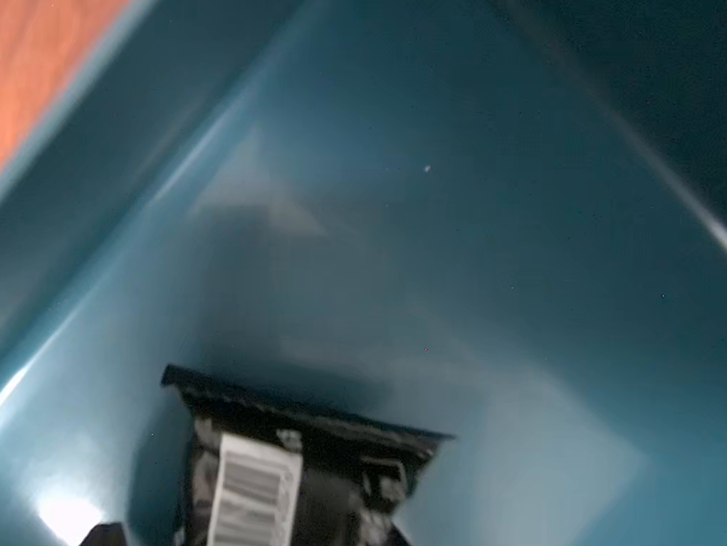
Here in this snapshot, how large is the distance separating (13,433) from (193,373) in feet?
0.14

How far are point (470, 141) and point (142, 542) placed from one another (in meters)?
0.11

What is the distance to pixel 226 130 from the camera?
99mm

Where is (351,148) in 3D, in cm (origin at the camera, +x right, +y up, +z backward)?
(-0.4, 2.5, -10.7)

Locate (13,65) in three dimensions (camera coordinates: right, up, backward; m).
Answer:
(-0.074, 0.042, -0.089)

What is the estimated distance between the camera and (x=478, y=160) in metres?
0.12

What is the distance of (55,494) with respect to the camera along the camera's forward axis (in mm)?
92

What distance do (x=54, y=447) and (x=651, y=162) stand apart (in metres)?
0.15

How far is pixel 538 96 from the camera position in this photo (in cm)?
11.8

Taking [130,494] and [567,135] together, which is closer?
[130,494]

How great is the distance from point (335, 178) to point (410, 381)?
0.149 ft

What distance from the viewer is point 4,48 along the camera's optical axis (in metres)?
0.09

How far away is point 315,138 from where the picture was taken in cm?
10.5

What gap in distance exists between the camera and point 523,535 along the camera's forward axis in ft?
0.40

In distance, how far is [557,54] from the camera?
0.12m

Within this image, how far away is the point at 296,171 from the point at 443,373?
0.175 ft

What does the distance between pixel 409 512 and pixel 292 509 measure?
0.05 meters

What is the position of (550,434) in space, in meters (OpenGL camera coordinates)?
(0.040, -0.034, -0.122)

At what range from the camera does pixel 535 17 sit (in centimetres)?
11.6

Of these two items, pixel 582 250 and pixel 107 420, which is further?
pixel 582 250

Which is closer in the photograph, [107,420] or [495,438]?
[107,420]
